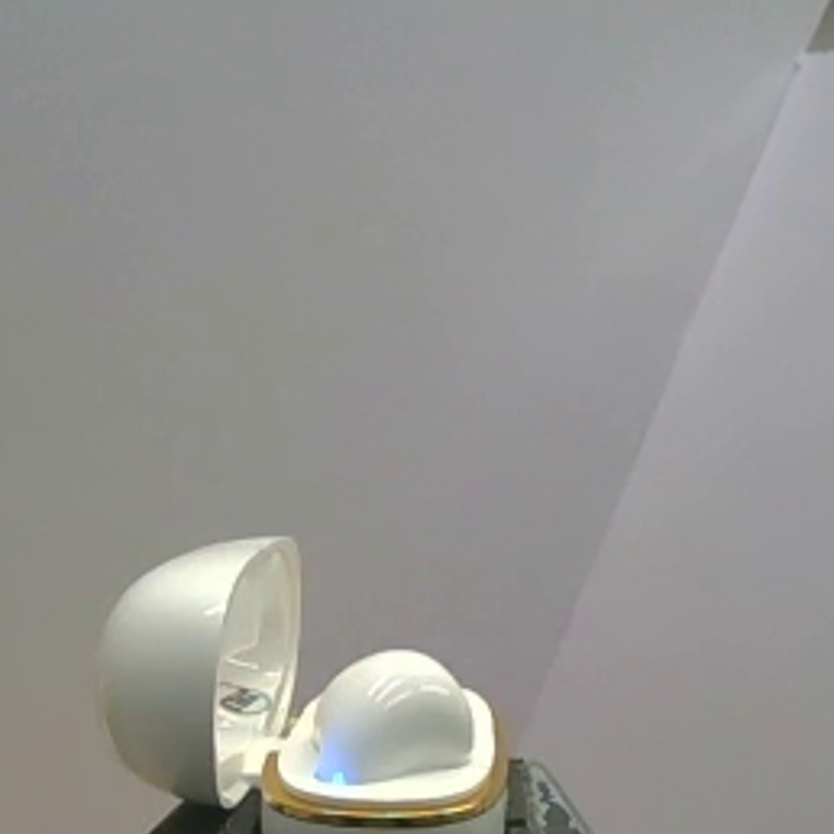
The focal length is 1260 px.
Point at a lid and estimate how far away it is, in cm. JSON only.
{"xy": [198, 641], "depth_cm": 11.1}
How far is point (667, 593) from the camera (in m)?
1.035
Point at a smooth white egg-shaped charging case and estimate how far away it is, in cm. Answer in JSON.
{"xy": [386, 777], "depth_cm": 11.5}
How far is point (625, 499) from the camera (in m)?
1.089
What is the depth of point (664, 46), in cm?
96.4
